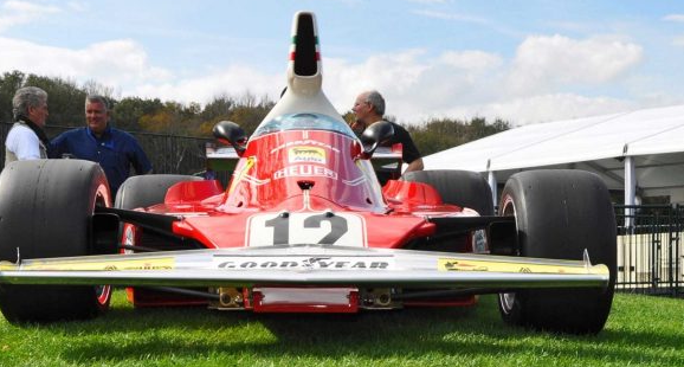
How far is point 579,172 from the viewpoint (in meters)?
4.75

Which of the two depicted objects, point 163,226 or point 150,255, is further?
point 163,226

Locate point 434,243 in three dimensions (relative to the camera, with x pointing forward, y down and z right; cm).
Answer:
(502, 35, 54)

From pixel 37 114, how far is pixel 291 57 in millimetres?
2179

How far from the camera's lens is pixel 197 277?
3.42m

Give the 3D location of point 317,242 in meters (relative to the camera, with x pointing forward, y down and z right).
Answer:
(4.20, 0.29, -0.12)

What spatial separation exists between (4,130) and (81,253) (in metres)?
9.27

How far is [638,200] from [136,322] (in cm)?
2001

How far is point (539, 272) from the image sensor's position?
3.67 meters

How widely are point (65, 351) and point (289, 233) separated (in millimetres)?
1191

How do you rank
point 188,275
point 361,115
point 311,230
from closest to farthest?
point 188,275
point 311,230
point 361,115

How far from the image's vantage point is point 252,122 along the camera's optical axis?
1929 inches

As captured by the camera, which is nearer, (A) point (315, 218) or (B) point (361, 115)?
(A) point (315, 218)

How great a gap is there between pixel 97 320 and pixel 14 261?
2.35 feet

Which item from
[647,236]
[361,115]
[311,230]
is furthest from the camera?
[647,236]

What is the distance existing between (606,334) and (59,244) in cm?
302

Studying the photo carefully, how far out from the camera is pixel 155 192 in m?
6.88

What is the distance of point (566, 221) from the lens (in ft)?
14.6

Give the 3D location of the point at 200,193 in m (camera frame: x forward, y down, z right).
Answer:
(6.18, 0.07, -1.03)

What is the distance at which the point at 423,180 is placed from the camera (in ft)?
23.3

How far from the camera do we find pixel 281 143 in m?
5.46

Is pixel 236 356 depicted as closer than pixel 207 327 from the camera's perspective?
Yes

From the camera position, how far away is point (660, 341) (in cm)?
469
